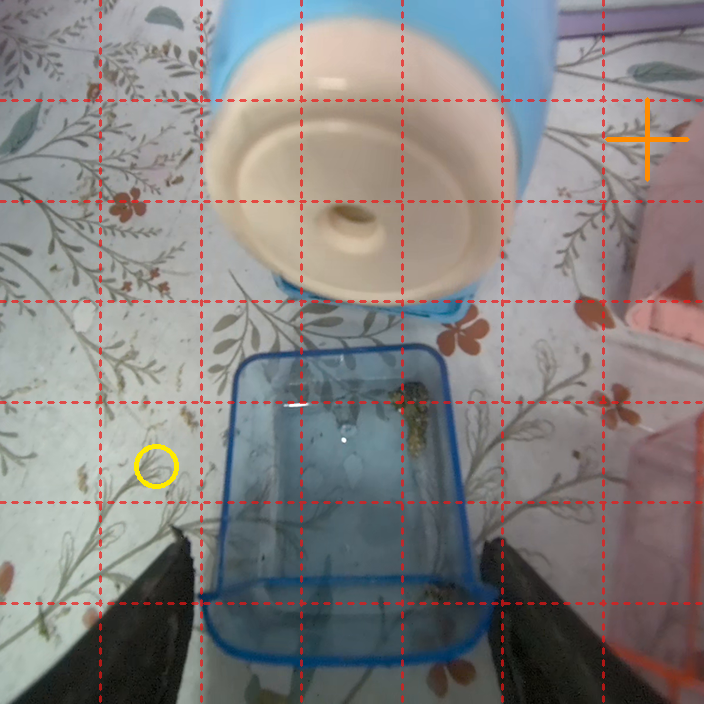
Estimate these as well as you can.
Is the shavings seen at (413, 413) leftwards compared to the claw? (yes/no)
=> No
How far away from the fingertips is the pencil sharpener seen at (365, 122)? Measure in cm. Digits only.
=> 8.9
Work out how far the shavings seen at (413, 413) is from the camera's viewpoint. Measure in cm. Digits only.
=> 11.3
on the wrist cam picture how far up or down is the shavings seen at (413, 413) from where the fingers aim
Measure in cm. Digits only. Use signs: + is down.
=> -2.1
